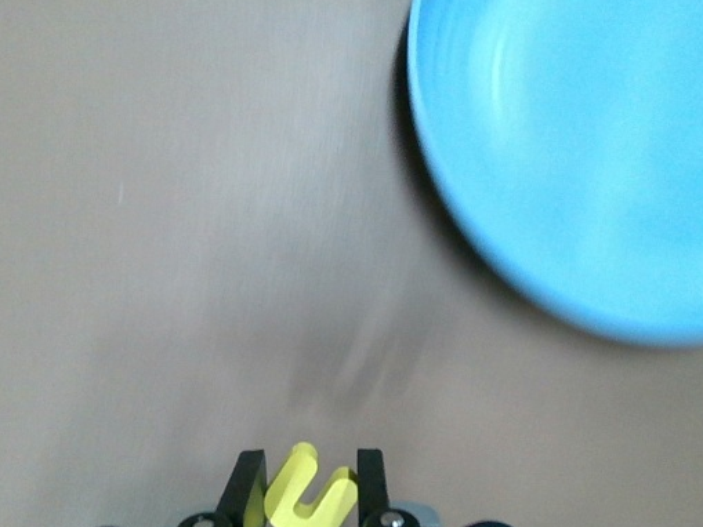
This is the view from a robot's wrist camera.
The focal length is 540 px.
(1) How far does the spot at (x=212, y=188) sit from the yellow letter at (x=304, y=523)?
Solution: Somewhere around 122 mm.
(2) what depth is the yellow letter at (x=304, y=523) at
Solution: 140 mm or so.
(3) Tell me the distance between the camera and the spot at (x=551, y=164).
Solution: Depth: 209 mm.
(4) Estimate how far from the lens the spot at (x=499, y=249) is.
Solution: It's about 191 mm away.
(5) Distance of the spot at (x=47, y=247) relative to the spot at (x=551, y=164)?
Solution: 193 mm
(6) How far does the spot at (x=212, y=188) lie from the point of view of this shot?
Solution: About 202 mm.
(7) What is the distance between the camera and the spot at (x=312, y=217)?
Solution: 205 mm from the camera.
